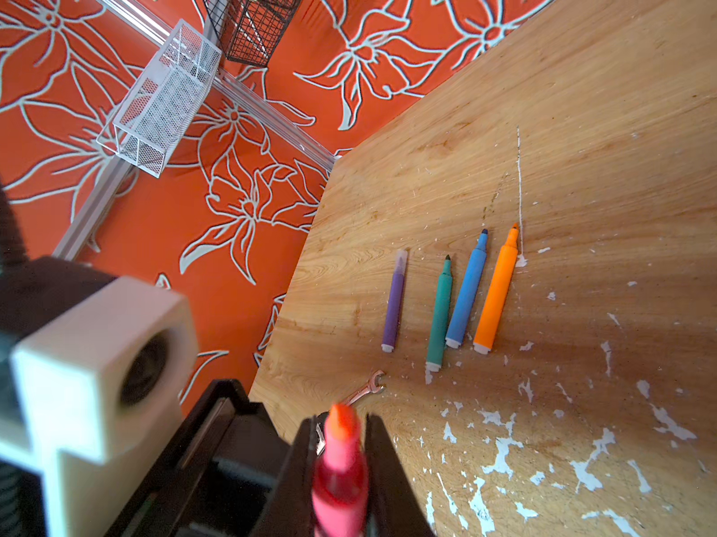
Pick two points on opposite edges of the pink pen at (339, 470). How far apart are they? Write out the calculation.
Physical size ≈ 1.2 cm
Edges: (314, 470), (368, 470)
Apparent size = 368 - 314 = 54 px
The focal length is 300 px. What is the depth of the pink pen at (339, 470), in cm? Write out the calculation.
Distance from the camera = focal length · physical size / apparent size = 300 · 1.2 / 54 = 6.7 cm
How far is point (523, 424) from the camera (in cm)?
22.9
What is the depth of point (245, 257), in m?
0.753
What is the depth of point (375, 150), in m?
0.675
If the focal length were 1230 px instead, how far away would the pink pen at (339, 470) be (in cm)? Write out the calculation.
Distance from the camera = focal length · physical size / apparent size = 1230 · 1.2 / 54 = 27.3 cm
